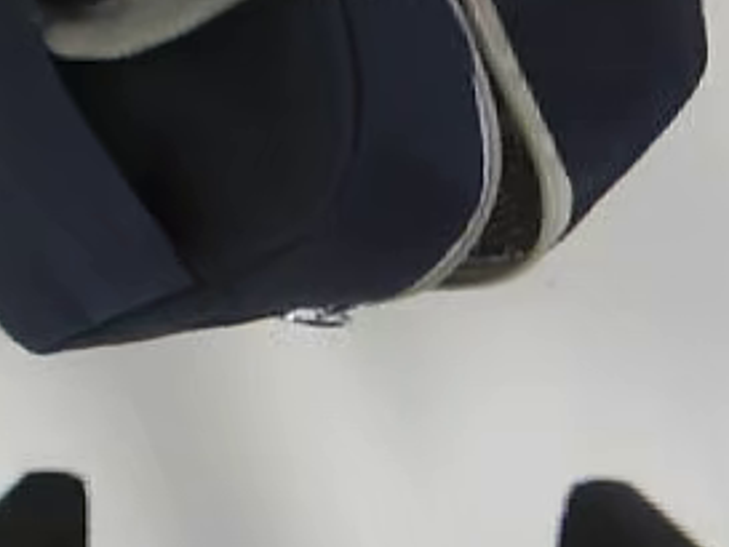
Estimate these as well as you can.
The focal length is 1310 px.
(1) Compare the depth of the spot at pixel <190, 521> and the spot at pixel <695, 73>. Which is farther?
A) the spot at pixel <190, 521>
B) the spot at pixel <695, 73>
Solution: A
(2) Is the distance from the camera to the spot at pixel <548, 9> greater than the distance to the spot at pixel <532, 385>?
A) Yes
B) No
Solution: B
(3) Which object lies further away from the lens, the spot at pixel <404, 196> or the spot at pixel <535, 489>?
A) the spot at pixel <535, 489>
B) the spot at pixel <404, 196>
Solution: A
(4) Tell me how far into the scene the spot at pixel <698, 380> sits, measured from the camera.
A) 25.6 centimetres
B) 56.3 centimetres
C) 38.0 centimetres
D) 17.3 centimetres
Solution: B
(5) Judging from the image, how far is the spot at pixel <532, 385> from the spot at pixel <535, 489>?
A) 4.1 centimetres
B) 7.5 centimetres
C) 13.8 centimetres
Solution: A
